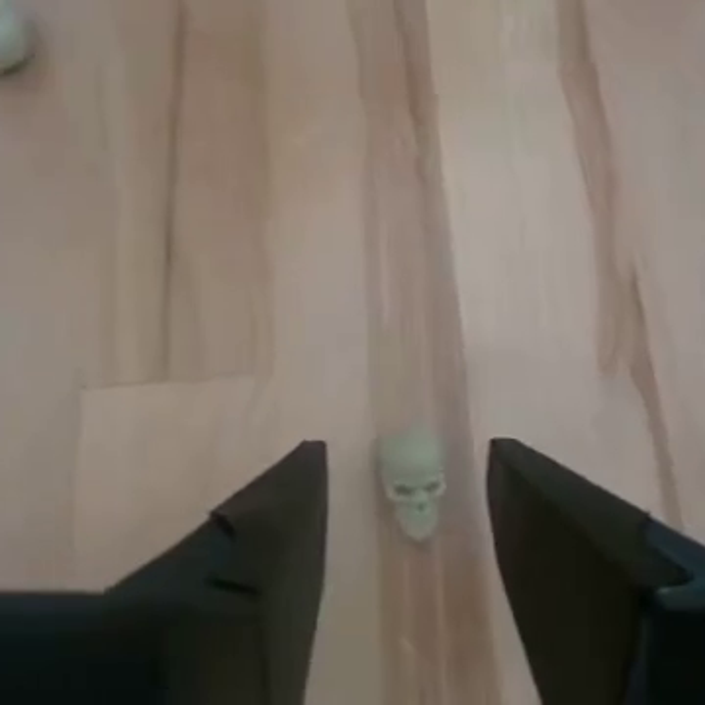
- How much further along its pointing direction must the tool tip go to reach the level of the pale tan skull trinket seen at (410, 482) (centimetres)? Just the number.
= 3.4
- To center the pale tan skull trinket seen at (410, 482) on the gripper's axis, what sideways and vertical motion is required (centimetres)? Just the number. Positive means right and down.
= 0.5, 2.5
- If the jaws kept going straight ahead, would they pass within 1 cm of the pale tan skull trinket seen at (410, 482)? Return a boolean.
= false
